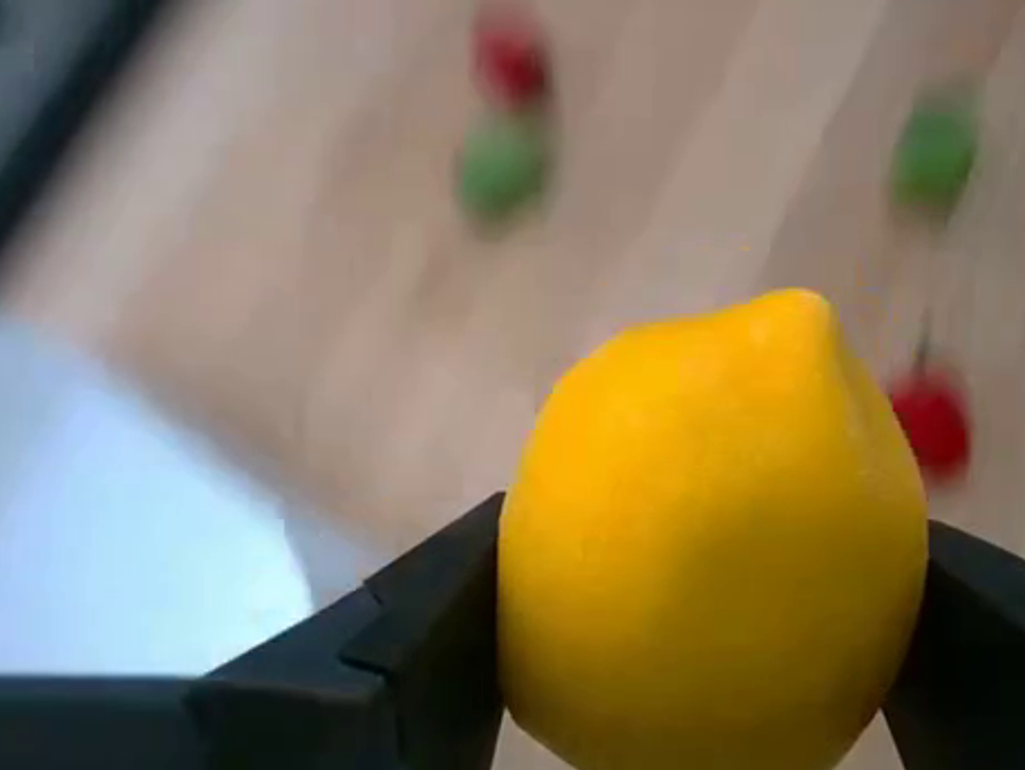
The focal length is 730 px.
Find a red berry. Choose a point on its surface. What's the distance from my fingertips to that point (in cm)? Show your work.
Where the fingertips would meet: pixel (680, 538), depth ≈ 11.0 cm
Red berry: pixel (927, 401), depth ≈ 22.8 cm
Ahead = object depth - fingertip depth = 22.8 - 11.0 = 11.8 cm
Right of the fingertips ≈ 8.9 cm
Down from the fingertips ≈ -2.2 cm
Straight-line distance = √(ahead² + right² + down²) = √(11.8² + 8.9² + (-2.2)²) = 14.9 cm
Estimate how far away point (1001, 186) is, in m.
0.263
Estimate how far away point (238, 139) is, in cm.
31.5
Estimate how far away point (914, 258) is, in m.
0.262
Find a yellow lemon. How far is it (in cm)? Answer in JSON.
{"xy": [712, 547], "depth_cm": 7.0}
